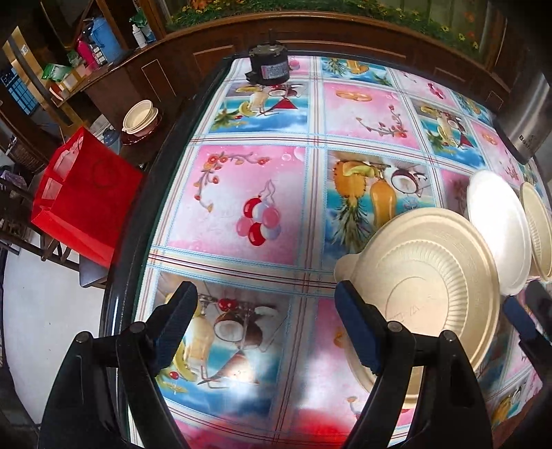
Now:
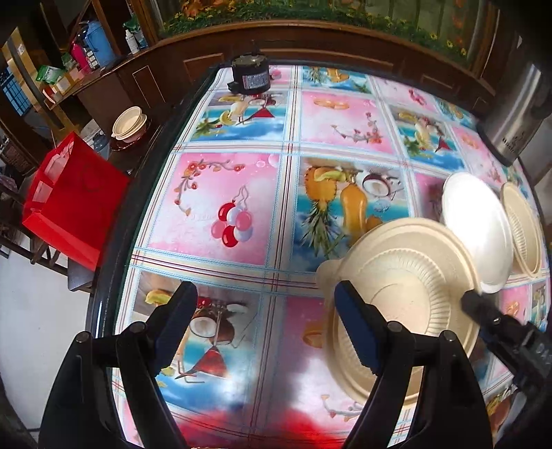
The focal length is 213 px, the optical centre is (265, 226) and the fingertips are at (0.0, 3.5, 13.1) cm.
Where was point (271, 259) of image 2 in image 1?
[301, 258]
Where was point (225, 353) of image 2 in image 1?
[252, 357]
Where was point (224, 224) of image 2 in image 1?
[250, 221]
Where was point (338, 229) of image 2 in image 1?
[369, 227]
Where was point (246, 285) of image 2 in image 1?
[275, 286]
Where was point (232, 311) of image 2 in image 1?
[260, 313]
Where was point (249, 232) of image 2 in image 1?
[277, 230]
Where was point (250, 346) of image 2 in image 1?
[279, 350]
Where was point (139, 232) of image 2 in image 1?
[156, 229]
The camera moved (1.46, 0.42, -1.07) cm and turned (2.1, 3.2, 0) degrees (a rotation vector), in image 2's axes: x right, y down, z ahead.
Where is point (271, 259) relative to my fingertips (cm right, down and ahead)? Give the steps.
Same point in image 1: (301, 258)
Lens distortion: small
With the camera's turn undone = (301, 258) rotated by (-2.1, -3.2, 0) degrees = (289, 266)
Disparity in x = 289 - 271 = 18 px
Pixels from centre = 289 - 265 = 24 px
Depth = (focal length · move right - pixels from centre · move ahead) / disparity = (213 · 1.46 - 24 · (-1.07)) / 18 = (310.98 - (-25.68)) / 18 = 336.66 / 18 = 18.7 cm
Right of the camera = (x - centre x) · depth / focal length = (271 - 265) · 18.7 / 213 = 0.5 cm
Down from the camera = (y - centre y) · depth / focal length = (259 - 226) · 18.7 / 213 = 2.9 cm
Offset = (right, down, depth) - fingertips = (0.5, 2.9, 18.7) - (0.0, 3.5, 13.1) = (0.5, -0.6, 5.6) cm
Between the fingers? no
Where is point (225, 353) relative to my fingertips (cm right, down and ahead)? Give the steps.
Same point in image 1: (252, 357)
Lens distortion: large, but it mostly cancels out here
With the camera's turn undone = (252, 357) rotated by (-2.1, -3.2, 0) degrees = (240, 369)
Disparity in y = 369 - 353 = 16 px
Pixels from centre = 369 - 226 = 143 px
Depth = (focal length · move down - pixels from centre · move ahead) / disparity = (213 · 0.42 - 143 · (-1.07)) / 16 = (89.46 - (-153.01)) / 16 = 242.47 / 16 = 15.2 cm
Right of the camera ≈ -3.3 cm
Down from the camera ≈ 10.5 cm
Offset = (right, down, depth) - fingertips = (-3.3, 10.5, 15.2) - (0.0, 3.5, 13.1) = (-3.3, 7.0, 2.1) cm
Between the fingers? no
